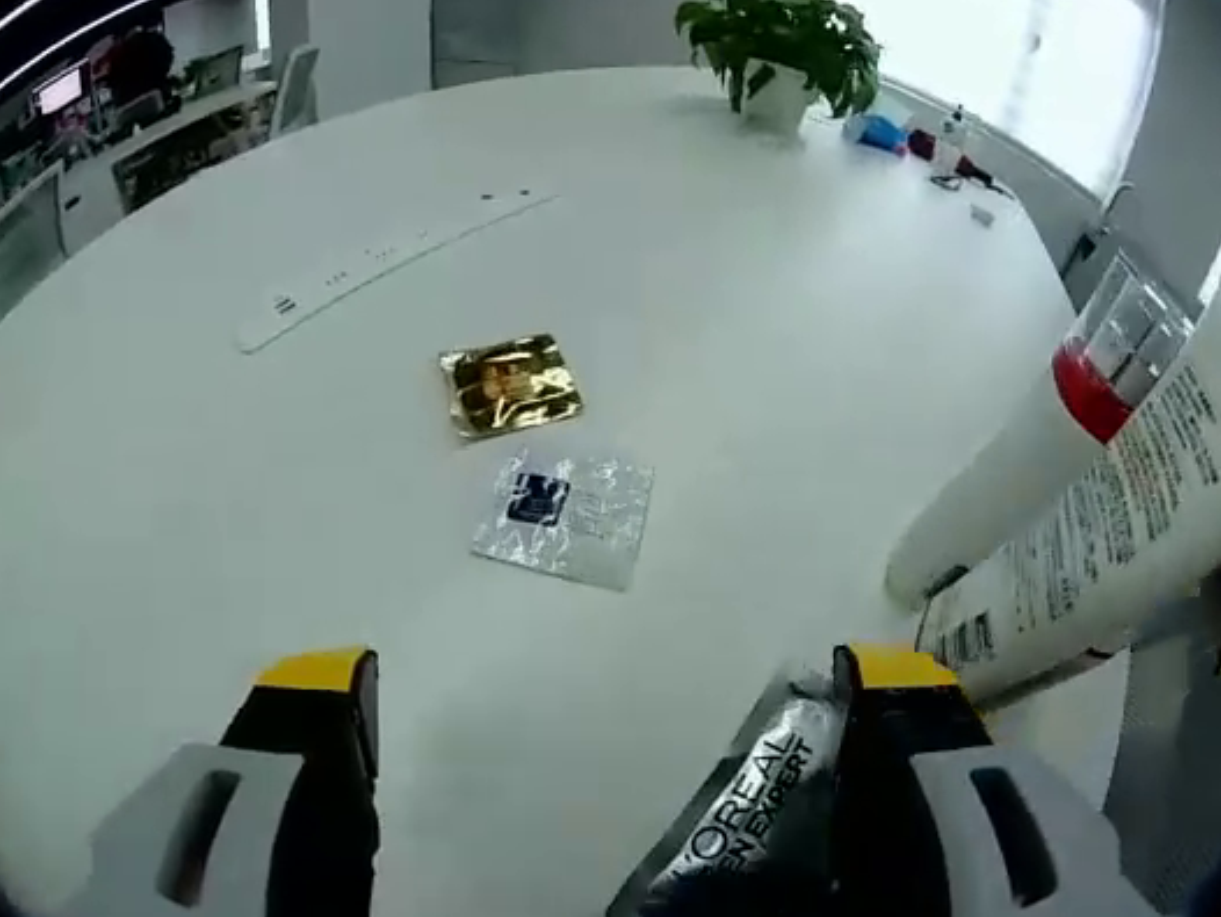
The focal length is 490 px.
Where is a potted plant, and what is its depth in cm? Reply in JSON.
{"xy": [785, 35], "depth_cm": 55.5}
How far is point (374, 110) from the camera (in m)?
0.650
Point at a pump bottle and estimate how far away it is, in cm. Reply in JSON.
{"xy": [1029, 465], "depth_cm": 11.3}
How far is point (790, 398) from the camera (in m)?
0.260
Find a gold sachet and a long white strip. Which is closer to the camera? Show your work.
Gold sachet: at (507, 384), depth ~ 24.4 cm
Long white strip: at (379, 268), depth ~ 31.0 cm
Depths: 24.4 < 31.0
Closer: gold sachet
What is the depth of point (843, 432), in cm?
24.7
